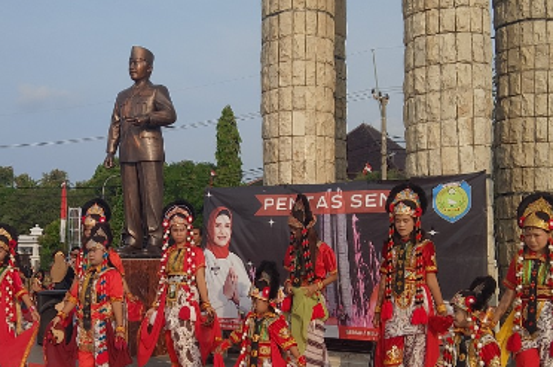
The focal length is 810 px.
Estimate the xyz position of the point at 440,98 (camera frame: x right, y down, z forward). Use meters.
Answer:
(2.08, -1.09, 10.71)

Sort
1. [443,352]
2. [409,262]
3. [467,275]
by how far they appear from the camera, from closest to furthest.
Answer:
1. [443,352]
2. [409,262]
3. [467,275]

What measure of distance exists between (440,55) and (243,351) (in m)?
5.99

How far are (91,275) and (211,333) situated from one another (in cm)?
150

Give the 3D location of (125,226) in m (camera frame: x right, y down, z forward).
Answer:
(-2.05, 0.59, 10.90)

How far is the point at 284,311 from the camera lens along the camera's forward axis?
7253 mm

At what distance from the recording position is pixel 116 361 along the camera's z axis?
6706 mm

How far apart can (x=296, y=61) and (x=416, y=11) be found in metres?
1.71

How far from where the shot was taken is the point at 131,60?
1068 centimetres

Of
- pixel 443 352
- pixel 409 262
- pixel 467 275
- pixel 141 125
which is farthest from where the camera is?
pixel 141 125

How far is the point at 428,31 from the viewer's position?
10.8m

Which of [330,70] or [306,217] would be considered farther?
[330,70]

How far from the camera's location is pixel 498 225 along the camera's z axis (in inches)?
464

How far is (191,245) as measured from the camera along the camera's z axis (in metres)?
7.77

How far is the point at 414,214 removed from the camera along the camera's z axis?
21.9 feet

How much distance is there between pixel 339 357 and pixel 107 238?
344 centimetres

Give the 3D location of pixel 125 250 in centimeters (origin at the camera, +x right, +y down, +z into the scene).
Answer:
(-202, 90, 1072)

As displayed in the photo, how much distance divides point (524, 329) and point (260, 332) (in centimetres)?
191

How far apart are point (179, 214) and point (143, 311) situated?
2.33 meters

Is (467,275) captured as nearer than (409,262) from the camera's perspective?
No

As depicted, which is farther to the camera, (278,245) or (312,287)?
(278,245)

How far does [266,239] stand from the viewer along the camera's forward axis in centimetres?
982

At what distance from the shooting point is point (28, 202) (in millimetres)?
57038
